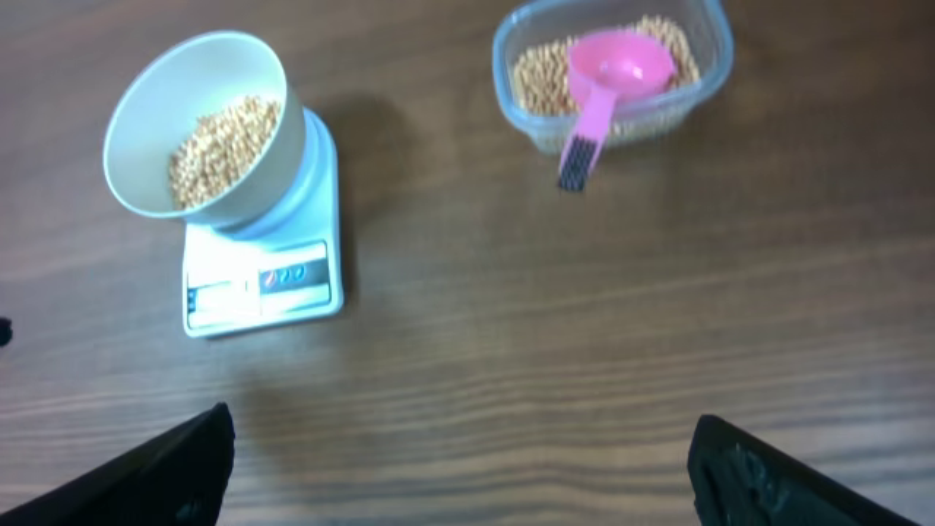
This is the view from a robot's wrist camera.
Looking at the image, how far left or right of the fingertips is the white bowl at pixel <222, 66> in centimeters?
About 21.5 cm to the left, I think.

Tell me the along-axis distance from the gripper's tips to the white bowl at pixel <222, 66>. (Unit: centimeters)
Around 37.7 cm forward.

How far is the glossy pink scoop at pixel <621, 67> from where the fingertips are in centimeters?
Estimated at 35.6 cm.

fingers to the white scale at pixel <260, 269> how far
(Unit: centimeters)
Approximately 36.2 cm.

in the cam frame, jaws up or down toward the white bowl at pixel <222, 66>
I'd say up.

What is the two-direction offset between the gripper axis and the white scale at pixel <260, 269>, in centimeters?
The gripper should go 17.8 cm to the left and 10.5 cm down.

